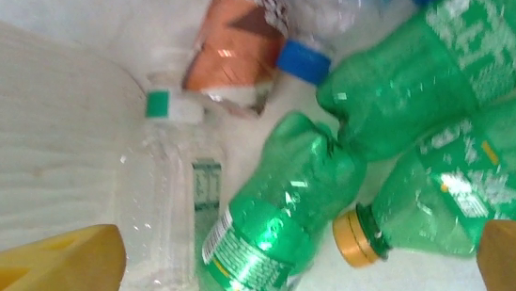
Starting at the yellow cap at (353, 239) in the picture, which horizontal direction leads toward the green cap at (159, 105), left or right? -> Left.
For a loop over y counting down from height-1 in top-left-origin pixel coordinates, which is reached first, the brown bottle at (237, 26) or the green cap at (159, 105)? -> The green cap.
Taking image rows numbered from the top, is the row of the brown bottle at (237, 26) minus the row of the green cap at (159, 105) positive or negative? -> Negative.
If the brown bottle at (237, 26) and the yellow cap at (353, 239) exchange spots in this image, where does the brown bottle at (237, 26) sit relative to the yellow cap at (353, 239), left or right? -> Right.
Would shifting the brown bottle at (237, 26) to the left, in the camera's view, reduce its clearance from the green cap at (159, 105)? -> Yes.
